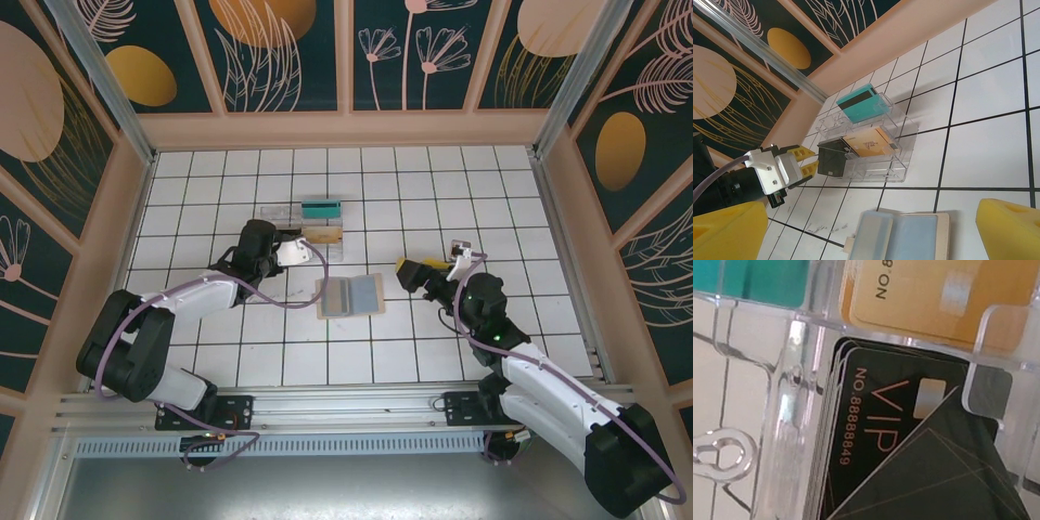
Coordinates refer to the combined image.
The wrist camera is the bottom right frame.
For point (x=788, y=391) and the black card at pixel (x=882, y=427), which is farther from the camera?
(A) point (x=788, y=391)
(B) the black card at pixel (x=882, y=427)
A
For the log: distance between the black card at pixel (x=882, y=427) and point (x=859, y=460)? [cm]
1.0 centimeters
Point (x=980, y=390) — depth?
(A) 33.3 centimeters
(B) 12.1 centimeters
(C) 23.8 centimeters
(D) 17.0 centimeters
B
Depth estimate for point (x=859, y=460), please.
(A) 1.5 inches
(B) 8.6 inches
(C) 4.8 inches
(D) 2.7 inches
C
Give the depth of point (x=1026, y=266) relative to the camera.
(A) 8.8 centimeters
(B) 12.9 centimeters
B
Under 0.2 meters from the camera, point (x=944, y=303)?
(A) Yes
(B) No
A
